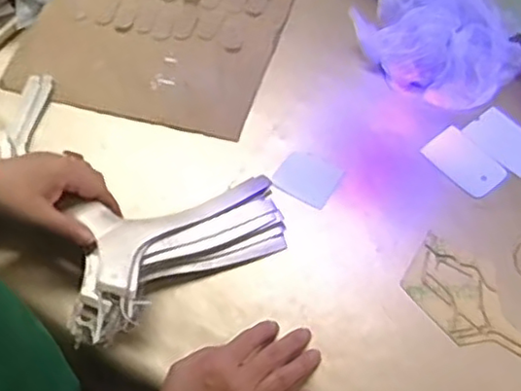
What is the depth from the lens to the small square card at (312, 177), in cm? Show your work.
Edge pixels: (281, 162), (333, 192)
Physical size across the line of sight ≈ 6.1 cm
Size in pixels = √((333 - 281)² + (192 - 162)²) = 60 px
Focal length ≈ 640 px
Distance = focal length × physical size / size in pixels = 640 × 6.1 / 60 = 65.1 cm
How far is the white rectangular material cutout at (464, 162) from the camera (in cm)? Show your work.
Edge pixels: (435, 137), (494, 188)
Physical size across the line of sight ≈ 8.2 cm
Size in pixels = √((494 - 435)² + (188 - 137)²) = 78 px
Distance = focal length × physical size / size in pixels = 640 × 8.2 / 78 = 67.3 cm
